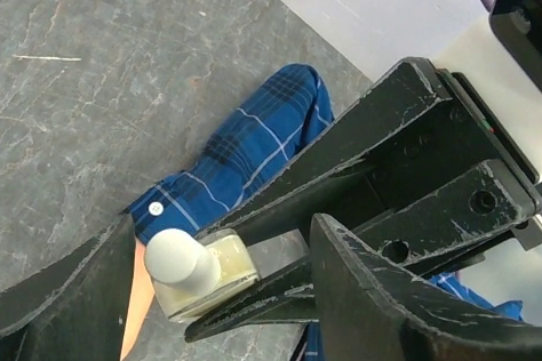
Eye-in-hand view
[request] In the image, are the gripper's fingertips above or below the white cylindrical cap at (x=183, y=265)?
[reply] Above.
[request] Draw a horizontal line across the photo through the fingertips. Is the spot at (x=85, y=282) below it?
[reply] Yes.
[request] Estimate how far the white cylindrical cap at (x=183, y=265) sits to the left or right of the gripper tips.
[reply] Left 1.1cm.
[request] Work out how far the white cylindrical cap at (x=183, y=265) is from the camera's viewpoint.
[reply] 13.7cm.
